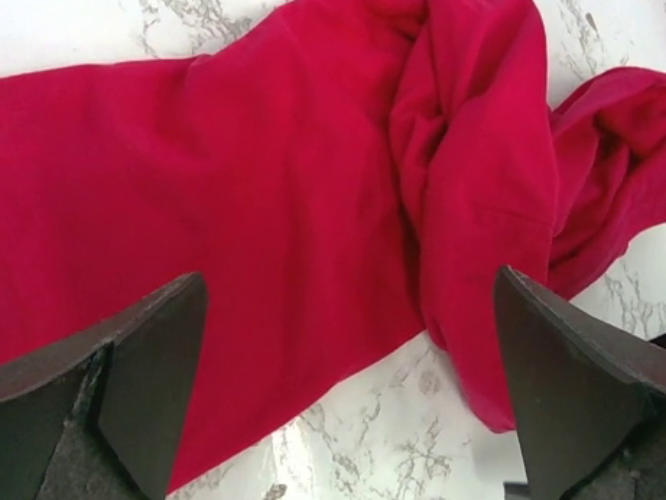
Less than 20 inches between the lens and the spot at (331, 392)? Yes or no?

Yes

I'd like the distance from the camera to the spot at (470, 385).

10.5 inches

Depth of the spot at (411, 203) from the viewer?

10.7 inches

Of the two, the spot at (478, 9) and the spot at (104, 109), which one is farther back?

The spot at (478, 9)

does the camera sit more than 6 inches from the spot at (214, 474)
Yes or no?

Yes

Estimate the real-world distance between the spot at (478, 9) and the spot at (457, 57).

1.3 inches

